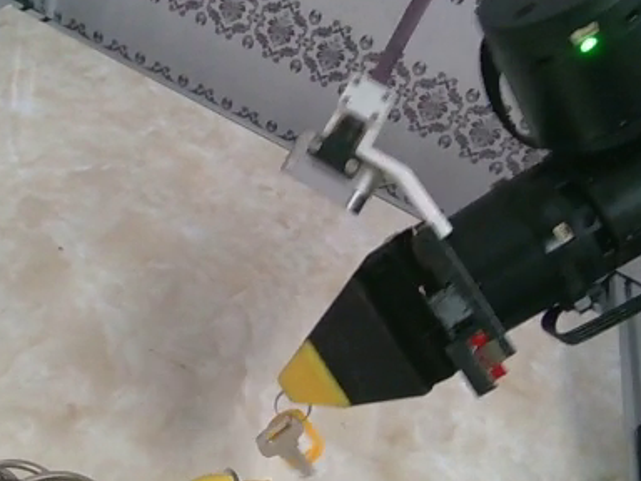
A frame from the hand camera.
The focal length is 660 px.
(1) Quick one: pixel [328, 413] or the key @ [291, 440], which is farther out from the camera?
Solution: pixel [328, 413]
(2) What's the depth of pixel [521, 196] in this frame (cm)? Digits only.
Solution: 28.1
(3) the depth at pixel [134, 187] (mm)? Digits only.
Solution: 538
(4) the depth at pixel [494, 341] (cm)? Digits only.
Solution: 26.2
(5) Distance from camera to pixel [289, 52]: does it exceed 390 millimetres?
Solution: Yes.
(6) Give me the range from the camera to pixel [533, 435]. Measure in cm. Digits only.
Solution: 50.2
